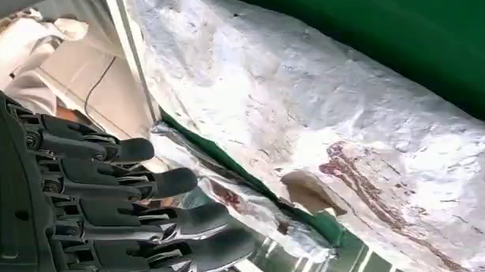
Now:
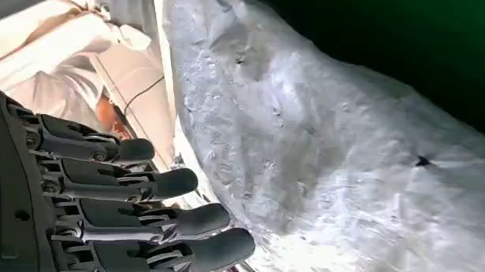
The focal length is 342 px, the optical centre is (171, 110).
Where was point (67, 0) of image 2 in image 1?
out of view
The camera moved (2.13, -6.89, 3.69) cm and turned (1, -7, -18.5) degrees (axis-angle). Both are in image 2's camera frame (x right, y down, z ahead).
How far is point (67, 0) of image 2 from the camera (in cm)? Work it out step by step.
Match in image 1: out of view, so can't triangulate
Estimated depth: about 93.3 cm
